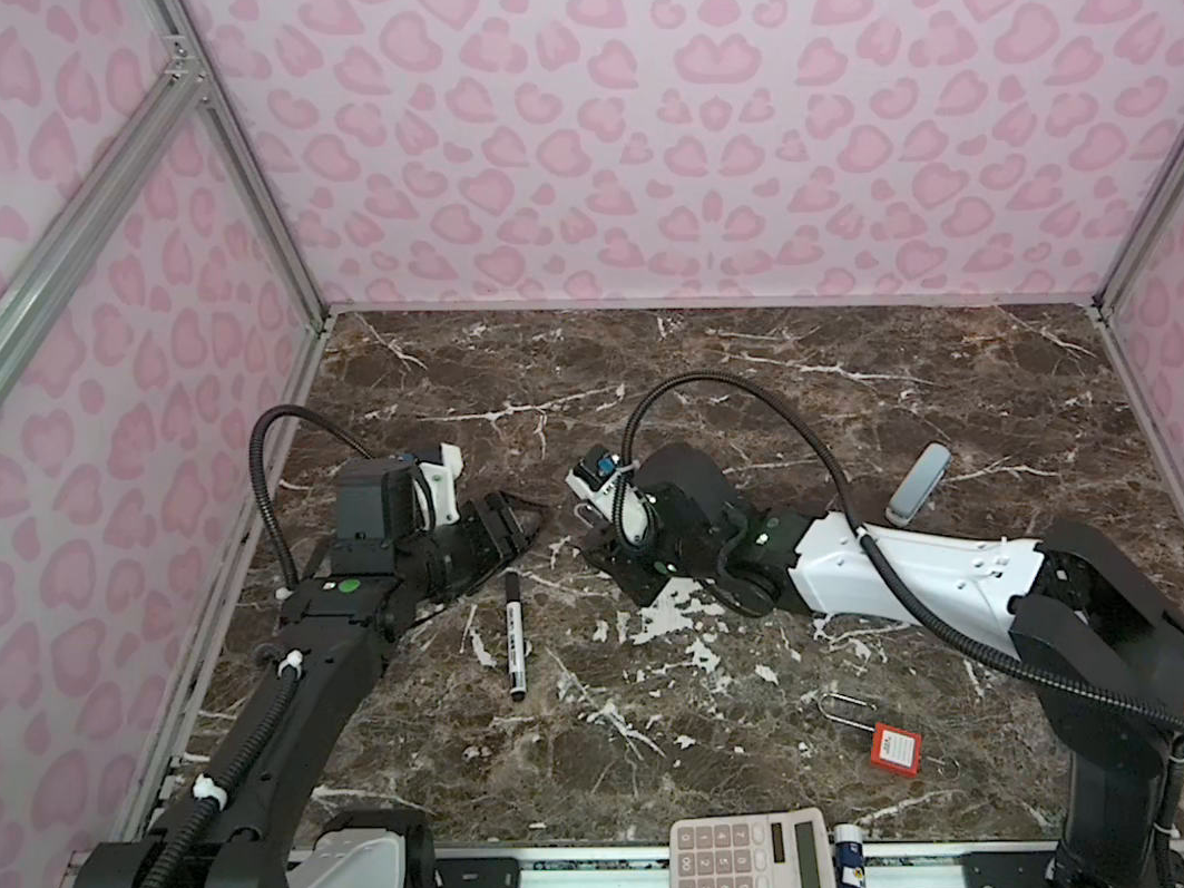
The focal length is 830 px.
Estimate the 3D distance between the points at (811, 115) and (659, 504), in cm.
59.2
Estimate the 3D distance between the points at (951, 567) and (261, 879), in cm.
42.1
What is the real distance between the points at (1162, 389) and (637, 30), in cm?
85.9
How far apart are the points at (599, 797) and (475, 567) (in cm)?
26.6
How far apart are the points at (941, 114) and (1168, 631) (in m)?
0.719
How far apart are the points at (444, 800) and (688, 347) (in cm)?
63.4
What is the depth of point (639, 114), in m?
1.039
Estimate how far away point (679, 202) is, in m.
1.133
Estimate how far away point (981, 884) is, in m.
0.753
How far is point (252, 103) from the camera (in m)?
1.013
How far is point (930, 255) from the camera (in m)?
1.209
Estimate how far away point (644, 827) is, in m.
0.791
